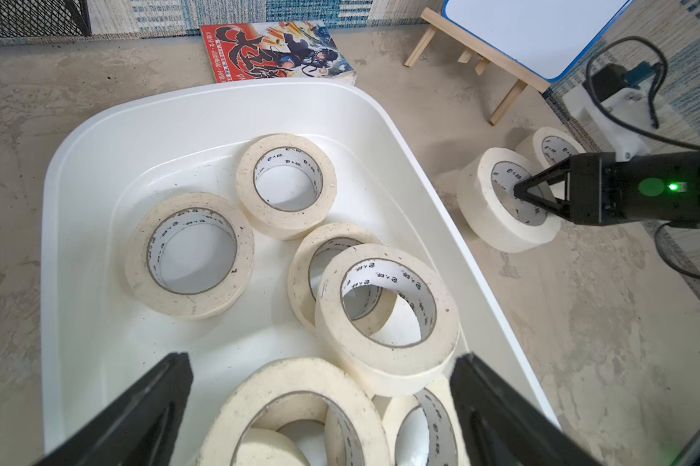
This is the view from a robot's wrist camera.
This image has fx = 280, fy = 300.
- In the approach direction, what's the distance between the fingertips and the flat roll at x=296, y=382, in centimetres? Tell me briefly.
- Roughly 5.0 cm.
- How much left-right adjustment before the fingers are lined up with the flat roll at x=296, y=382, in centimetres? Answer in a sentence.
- I'd say 1.8 cm left.
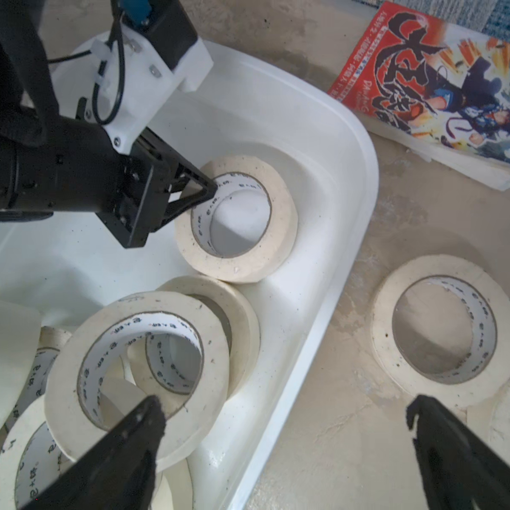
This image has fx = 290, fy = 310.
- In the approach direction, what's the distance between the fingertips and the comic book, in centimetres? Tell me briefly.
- Roughly 28.3 cm.
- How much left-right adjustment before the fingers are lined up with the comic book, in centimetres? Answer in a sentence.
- I'd say 17.2 cm right.
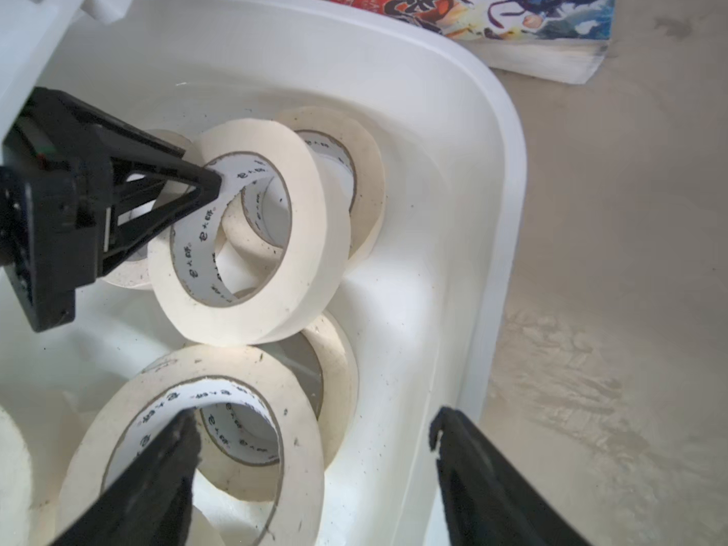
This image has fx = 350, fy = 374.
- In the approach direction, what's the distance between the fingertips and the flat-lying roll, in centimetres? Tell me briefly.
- Roughly 6.8 cm.
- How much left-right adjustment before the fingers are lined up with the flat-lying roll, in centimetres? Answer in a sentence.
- I'd say 6.0 cm left.
